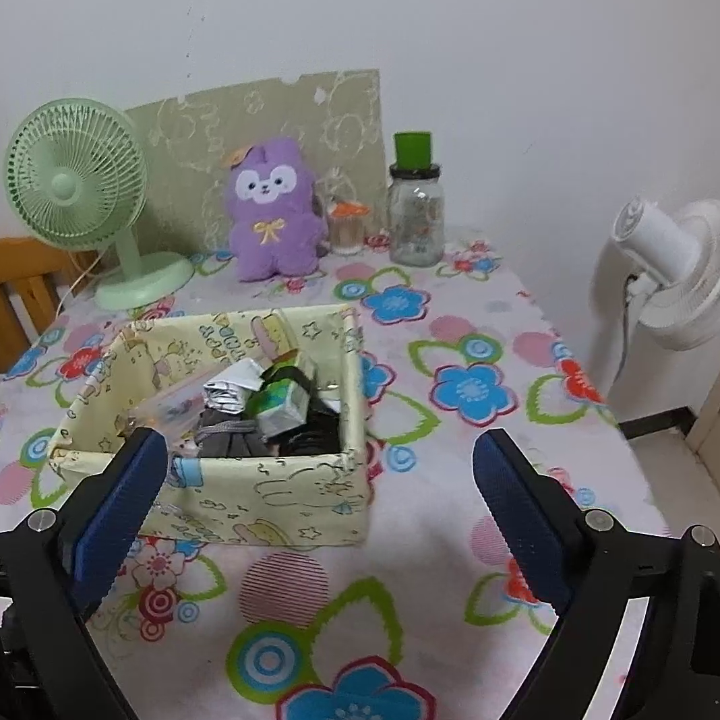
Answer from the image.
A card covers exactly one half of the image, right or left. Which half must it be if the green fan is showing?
right

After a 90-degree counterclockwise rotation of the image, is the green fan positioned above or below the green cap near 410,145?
below

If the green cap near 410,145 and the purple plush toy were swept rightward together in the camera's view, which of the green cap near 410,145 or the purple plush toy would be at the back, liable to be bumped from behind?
the purple plush toy

